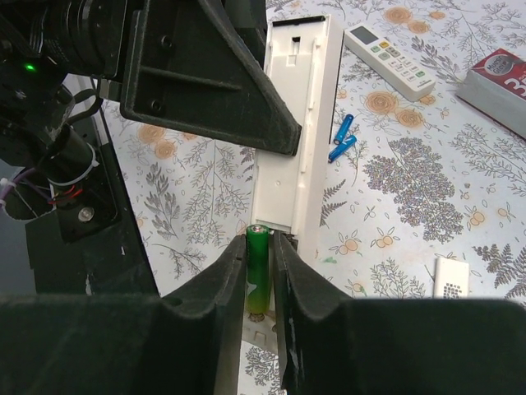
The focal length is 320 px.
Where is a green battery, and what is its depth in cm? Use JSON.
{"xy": [256, 276], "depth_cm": 14.7}
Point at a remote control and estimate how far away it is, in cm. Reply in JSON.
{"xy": [283, 185], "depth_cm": 14.0}
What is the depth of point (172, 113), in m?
0.16
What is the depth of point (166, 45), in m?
0.15
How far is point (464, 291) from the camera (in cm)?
29.0
